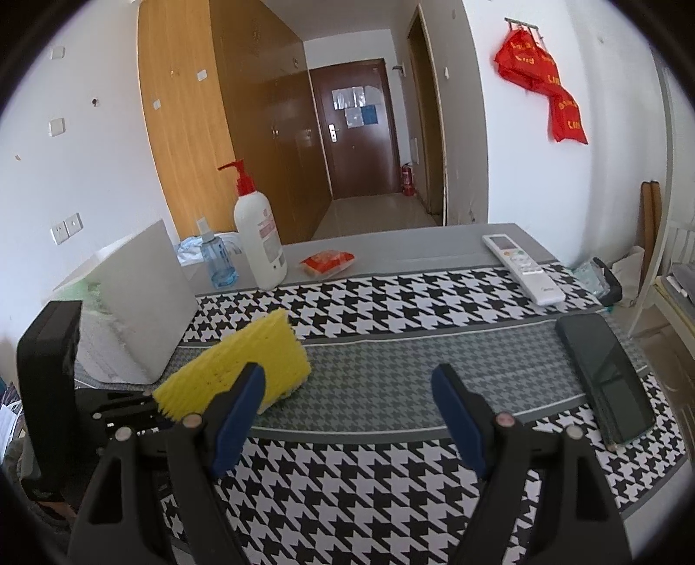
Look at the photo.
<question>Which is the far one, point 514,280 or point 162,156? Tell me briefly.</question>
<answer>For point 514,280 versus point 162,156, the deeper object is point 162,156.</answer>
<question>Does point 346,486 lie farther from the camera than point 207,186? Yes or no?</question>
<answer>no</answer>
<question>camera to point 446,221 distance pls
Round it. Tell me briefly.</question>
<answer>From where the picture was taken, point 446,221 is about 80in away.</answer>
